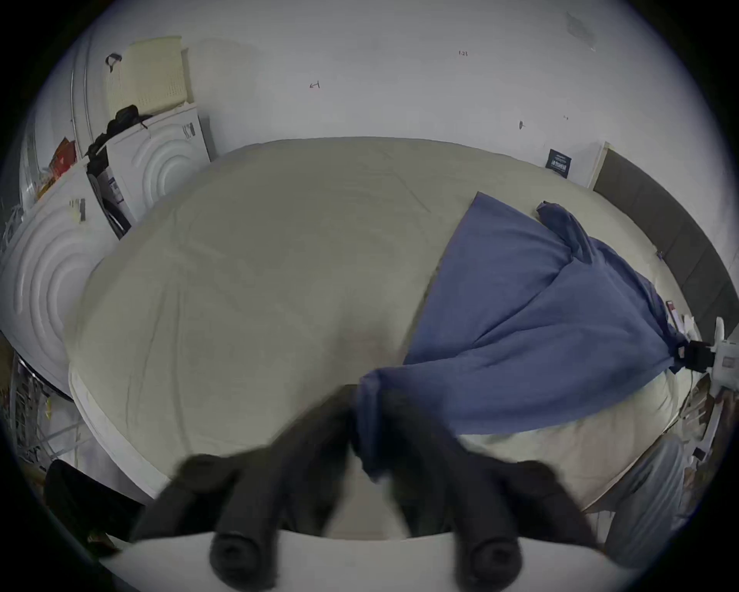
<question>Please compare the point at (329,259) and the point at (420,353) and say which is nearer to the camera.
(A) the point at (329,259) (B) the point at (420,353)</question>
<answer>B</answer>
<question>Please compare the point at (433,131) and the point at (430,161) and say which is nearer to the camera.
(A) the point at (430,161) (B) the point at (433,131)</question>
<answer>A</answer>
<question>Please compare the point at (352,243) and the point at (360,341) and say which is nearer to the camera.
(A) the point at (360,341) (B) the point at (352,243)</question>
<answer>A</answer>
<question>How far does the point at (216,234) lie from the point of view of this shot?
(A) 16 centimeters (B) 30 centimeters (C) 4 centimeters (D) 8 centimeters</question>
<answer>B</answer>
